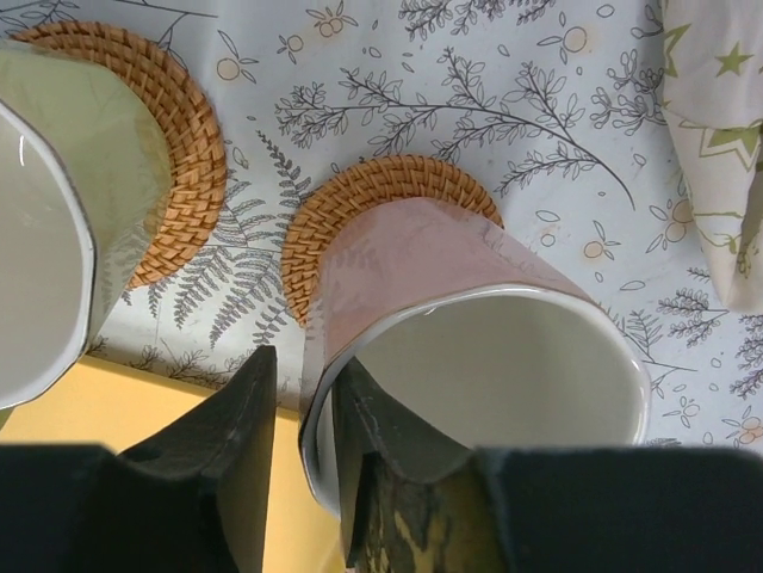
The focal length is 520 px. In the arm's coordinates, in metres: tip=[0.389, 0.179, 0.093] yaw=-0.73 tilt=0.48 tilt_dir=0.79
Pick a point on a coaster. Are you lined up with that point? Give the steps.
Coaster: at (397, 178)
Going straight down, the gripper lands at: (301, 260)
Error right in the picture ≈ 0.041 m
Error up in the picture ≈ 0.035 m
Picture right, in the arm's axes = (cos(yaw), sin(yaw)) = (cos(-0.73), sin(-0.73)) = (0.745, -0.667)
Picture up, in the arm's axes = (-sin(yaw), cos(yaw)) = (0.667, 0.745)
Move = error right × picture right + error up × picture up = 0.041 × (0.745, -0.667) + 0.035 × (0.667, 0.745) = (0.054, -0.001) m
Goal = tip + move = (0.389, 0.179) + (0.054, -0.001) = (0.443, 0.178) m
Distance to move = √(0.054² + (-0.001)²) = 0.054 m
Lined up (within 0.02 m)? 0.054 ≥ 0.02, so no
